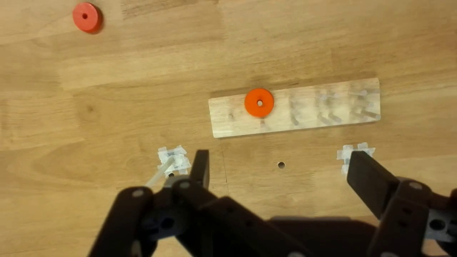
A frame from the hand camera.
Can you estimate how wide the disc at x=266, y=103 actually is?
A. 68 mm
B. 38 mm
-> B.
Before I go further, how long is the board at x=221, y=122?
A. 26 mm
B. 107 mm
C. 217 mm
D. 53 mm
-> C.
How far does the camera sit from the board at x=221, y=122?
A. 528 mm
B. 352 mm
-> B.
Give your best guess for how wide the board at x=221, y=122 is.
A. 34 mm
B. 150 mm
C. 55 mm
D. 91 mm
-> C.
At what distance from the camera does the disc at x=266, y=103 appear?
A. 158 mm
B. 334 mm
-> B.
